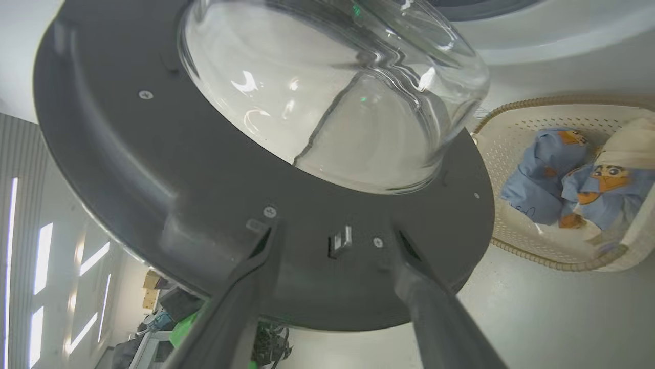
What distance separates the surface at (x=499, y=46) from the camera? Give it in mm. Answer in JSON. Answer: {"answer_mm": 352}
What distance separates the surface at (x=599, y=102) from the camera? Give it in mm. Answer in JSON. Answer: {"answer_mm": 340}
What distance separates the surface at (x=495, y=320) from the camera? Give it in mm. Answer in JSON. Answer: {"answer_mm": 472}
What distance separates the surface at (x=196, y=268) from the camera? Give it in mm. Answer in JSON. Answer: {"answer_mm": 103}
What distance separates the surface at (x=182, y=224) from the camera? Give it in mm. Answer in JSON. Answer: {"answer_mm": 104}
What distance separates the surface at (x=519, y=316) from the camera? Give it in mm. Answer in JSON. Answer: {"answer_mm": 437}
